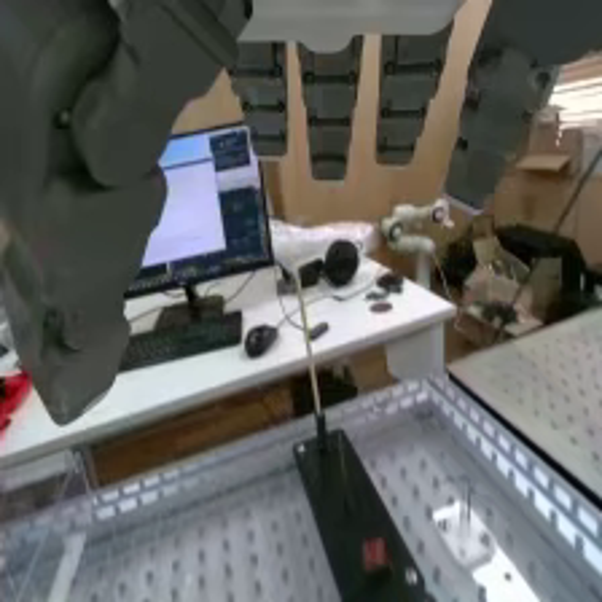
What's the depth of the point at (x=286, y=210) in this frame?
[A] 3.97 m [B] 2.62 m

[B]

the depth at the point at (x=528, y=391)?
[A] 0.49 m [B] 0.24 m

[A]

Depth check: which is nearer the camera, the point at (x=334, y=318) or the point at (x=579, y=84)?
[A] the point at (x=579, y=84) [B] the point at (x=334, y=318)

[B]

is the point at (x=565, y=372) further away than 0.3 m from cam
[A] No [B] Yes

[B]

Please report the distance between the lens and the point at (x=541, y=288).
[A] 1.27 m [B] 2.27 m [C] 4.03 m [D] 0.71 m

[B]

